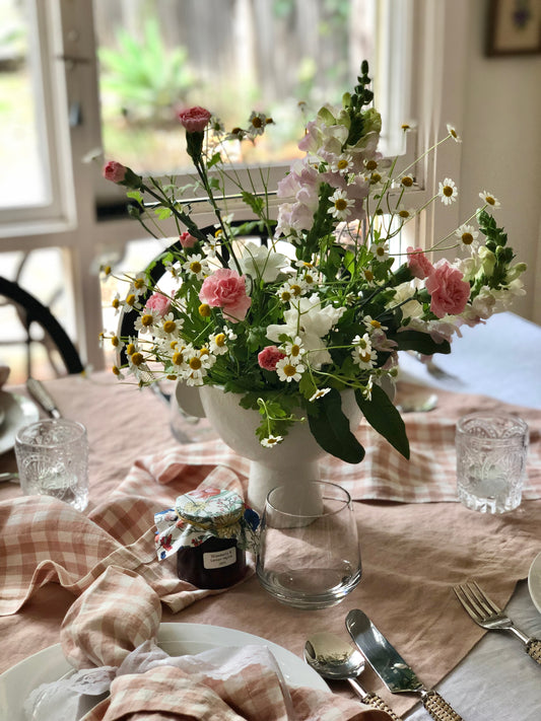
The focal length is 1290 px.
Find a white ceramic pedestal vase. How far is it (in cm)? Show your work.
Pixel: (250, 447)
Endpoints: (177, 397), (319, 472)
Span in the image = sqrt((319 - 177)^2 + (472 - 397)^2) = 161 px
True span: about 15.2 cm
Distance = focal length * true span / span in the image = 1290 * 15.2 / 161 = 121.8 cm
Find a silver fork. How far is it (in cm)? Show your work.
Pixel: (492, 616)
Endpoints: (454, 586), (540, 655)
Span in the image = sqrt((540 - 454)^2 + (655 - 586)^2) = 110 px
True span: about 9.9 cm
Distance = focal length * true span / span in the image = 1290 * 9.9 / 110 = 116.1 cm
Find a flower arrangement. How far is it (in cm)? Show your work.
Pixel: (308, 278)
Endpoints: (116, 299), (521, 263)
Span in the image = sqrt((521 - 116)^2 + (299 - 263)^2) = 407 px
True span: about 36.6 cm
Distance = focal length * true span / span in the image = 1290 * 36.6 / 407 = 116.0 cm
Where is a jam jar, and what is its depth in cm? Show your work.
Pixel: (211, 538)
Endpoints: (210, 489), (211, 587)
Span in the image = sqrt((211 - 210)^2 + (587 - 489)^2) = 98 px
True span: about 9.0 cm
Distance = focal length * true span / span in the image = 1290 * 9.0 / 98 = 118.5 cm
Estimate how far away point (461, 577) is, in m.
1.202
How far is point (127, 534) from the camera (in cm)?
126.1
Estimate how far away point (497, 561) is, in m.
1.225
